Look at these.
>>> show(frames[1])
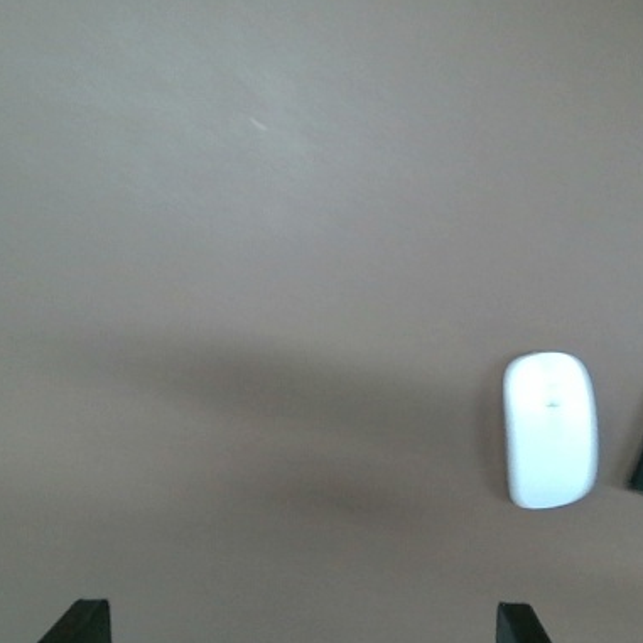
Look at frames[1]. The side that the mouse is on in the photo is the right.
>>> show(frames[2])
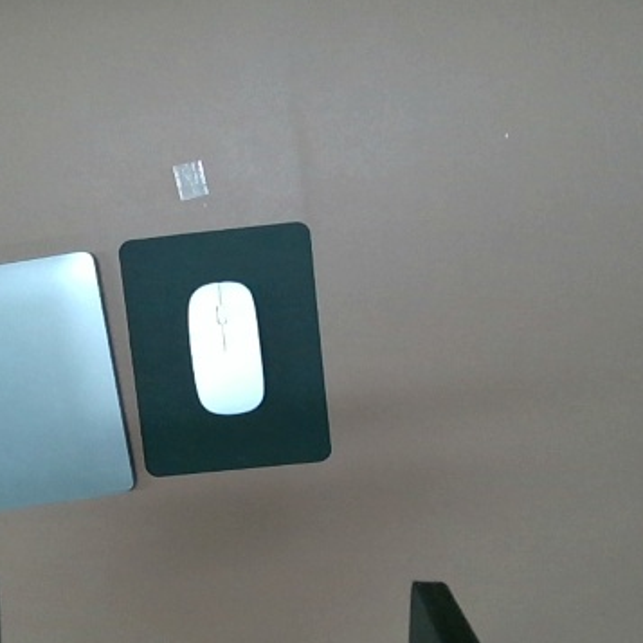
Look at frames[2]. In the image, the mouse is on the left.
